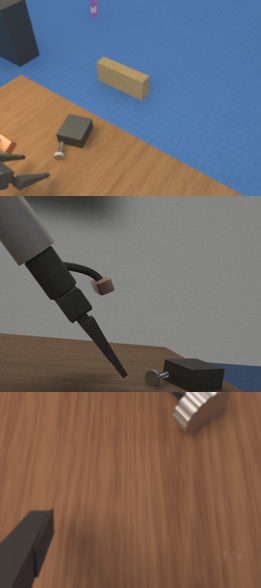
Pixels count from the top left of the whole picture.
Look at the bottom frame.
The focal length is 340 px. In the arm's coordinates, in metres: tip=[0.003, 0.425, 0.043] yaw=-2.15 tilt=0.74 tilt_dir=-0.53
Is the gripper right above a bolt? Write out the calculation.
Bolt: at (195, 400)
Spot straight below the gripper: (160, 536)
Gap right in the picture: about 0.017 m
Gap up in the picture: about 0.054 m
Picture right, in the arm's axes = (cos(yaw), sin(yaw)) = (cos(-2.15), sin(-2.15)) = (-0.547, -0.837)
Picture up, in the arm's axes = (-sin(yaw), cos(yaw)) = (0.837, -0.547)
Move = gap right * picture right + gap up * picture up = 0.017 * (-0.547, -0.837) + 0.054 * (0.837, -0.547) = (0.036, -0.044) m
New position = tip + move = (0.003, 0.425) + (0.036, -0.044) = (0.039, 0.381) m
Length of the move = sqrt(0.036^2 + (-0.044)^2) = 0.057 m
Lined up (within 0.02 m)? 0.057 >= 0.02, so no
